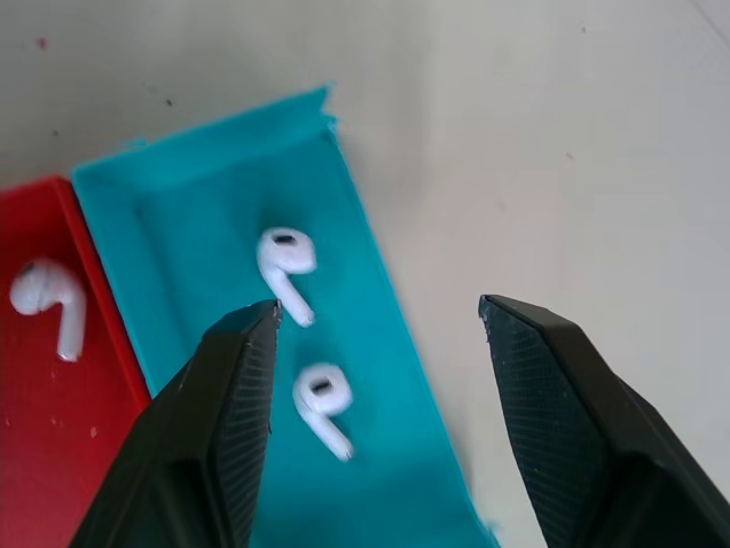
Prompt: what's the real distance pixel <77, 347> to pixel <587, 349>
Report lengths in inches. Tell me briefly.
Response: Measured in 3D, the distance from pixel <77, 347> to pixel <587, 349> is 5.9 in.

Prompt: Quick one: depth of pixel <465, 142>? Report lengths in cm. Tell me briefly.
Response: Pixel <465, 142> is at a depth of 17.3 cm.

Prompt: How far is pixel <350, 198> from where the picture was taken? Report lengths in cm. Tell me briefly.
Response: The depth of pixel <350, 198> is 16.2 cm.

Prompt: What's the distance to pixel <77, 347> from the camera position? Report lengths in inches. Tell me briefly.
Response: From the lens, pixel <77, 347> is about 5.7 in away.

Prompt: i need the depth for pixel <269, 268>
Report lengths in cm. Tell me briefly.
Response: The camera sees pixel <269, 268> at a depth of 14.8 cm.

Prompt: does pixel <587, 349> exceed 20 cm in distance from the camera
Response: Nope.

